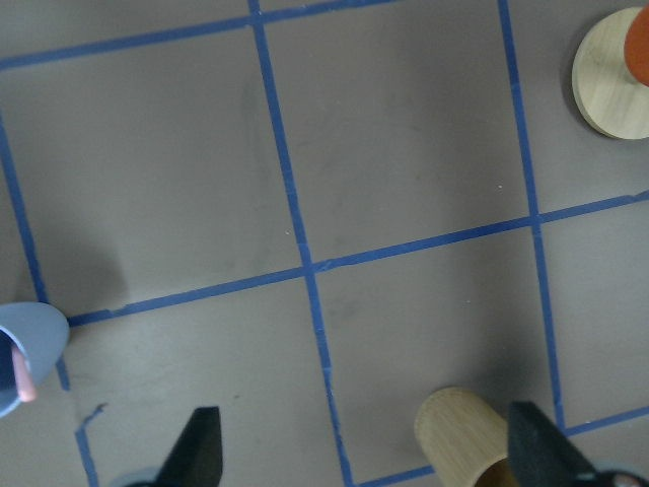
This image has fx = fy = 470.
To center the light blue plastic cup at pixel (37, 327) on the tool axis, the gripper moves 244mm left and 33mm down.
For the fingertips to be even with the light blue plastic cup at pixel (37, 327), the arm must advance 212mm.
